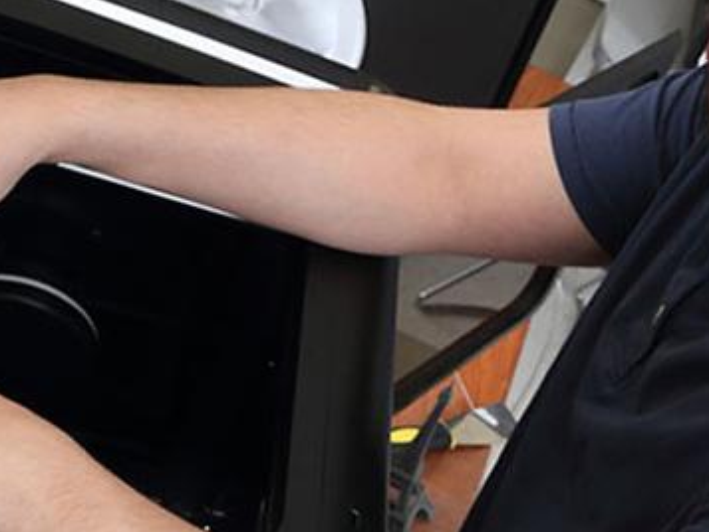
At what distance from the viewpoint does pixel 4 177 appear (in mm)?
818

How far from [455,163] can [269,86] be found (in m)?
0.13

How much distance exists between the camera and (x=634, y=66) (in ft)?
3.88

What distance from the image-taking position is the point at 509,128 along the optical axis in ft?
3.33

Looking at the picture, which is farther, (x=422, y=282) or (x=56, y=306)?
(x=422, y=282)

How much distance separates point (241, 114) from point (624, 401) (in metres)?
0.23

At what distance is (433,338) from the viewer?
1.07m

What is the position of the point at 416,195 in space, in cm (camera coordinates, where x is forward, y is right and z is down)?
(93, 3, -4)

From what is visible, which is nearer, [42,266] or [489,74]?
[42,266]

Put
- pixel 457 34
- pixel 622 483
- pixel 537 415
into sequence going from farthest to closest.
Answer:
pixel 457 34 → pixel 537 415 → pixel 622 483

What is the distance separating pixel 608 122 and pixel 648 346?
0.19 metres

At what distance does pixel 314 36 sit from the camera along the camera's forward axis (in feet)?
3.90

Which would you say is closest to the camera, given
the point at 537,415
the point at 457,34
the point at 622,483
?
the point at 622,483

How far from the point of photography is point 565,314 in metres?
1.61

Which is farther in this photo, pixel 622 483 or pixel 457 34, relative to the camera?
pixel 457 34

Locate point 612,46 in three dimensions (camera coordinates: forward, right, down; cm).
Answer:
(209, 30, -26)

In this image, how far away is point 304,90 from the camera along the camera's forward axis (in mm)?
910

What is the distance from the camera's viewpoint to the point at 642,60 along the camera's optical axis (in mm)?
1190

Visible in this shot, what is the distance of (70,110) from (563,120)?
31cm

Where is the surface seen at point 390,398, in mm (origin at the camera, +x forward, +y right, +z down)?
(764, 16, 56)

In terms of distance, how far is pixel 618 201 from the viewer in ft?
3.37

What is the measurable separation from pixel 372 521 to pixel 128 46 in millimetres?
291

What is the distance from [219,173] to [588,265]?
32cm
